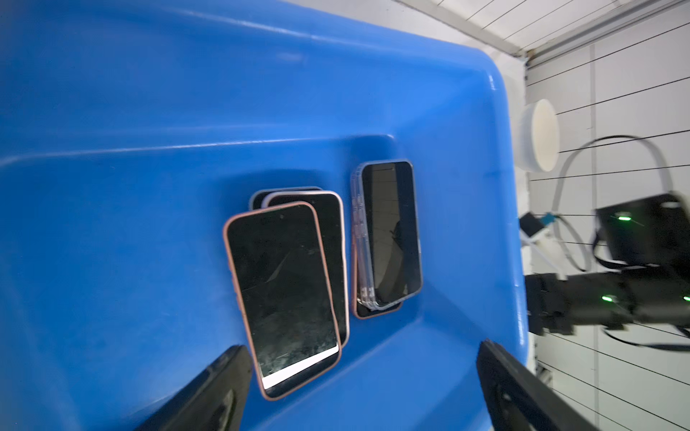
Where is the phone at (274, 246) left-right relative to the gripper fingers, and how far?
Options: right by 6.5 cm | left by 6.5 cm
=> left by 6.5 cm
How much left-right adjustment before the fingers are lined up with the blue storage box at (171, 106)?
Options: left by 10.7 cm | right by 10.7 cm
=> left by 10.7 cm
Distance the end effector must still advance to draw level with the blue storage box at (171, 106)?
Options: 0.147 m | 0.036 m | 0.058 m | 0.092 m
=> 0.092 m
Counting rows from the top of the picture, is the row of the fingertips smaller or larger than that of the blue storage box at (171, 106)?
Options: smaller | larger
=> larger
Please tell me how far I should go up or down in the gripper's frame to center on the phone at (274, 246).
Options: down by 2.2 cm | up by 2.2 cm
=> down by 2.2 cm
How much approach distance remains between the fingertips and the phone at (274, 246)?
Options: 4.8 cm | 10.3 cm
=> 10.3 cm
